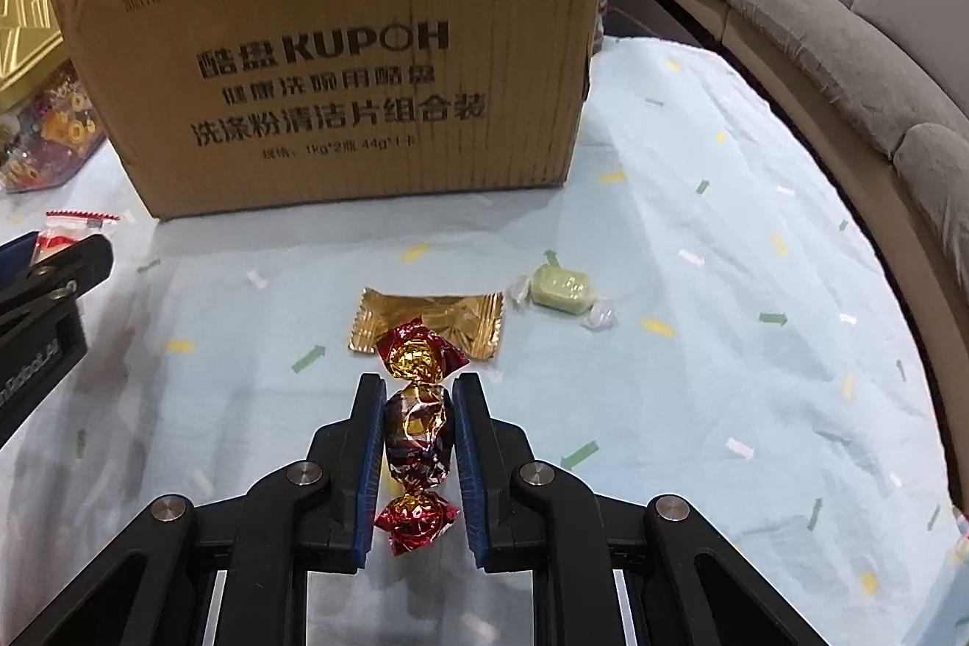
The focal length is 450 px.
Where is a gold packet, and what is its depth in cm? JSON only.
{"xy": [467, 321], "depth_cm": 17.4}
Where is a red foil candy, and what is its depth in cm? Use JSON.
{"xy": [417, 517], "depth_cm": 10.0}
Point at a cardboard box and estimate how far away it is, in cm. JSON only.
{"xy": [368, 35], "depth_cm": 15.8}
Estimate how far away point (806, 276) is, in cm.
18.0
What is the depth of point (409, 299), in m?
0.186
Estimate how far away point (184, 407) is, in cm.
16.3
